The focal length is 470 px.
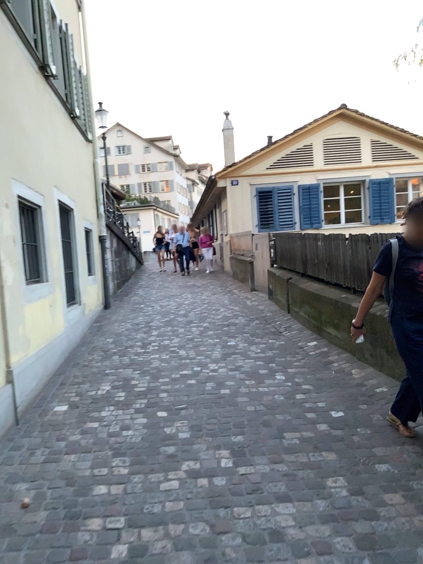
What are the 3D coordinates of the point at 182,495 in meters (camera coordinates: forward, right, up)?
(2.44, -0.14, -1.14)

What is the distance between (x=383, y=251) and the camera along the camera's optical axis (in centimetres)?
286

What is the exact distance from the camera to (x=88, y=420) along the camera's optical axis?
343 centimetres

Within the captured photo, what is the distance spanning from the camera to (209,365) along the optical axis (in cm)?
479

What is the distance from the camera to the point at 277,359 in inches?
195

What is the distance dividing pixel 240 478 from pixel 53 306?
294 centimetres

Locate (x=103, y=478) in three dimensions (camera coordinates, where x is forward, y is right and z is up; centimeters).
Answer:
(263, -60, -113)

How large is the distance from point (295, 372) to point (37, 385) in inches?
91.1

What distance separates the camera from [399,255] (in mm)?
2762

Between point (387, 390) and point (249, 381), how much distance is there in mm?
1174

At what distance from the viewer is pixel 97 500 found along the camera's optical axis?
7.95 ft

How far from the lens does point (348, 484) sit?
8.28 ft

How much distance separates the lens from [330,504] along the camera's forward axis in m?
2.35

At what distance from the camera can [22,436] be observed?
3.19 meters

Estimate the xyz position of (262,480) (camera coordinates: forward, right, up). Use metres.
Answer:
(2.58, 0.28, -1.12)

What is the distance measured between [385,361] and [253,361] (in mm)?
1334

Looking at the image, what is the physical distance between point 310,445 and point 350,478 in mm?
411

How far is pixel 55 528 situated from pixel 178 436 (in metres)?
1.08
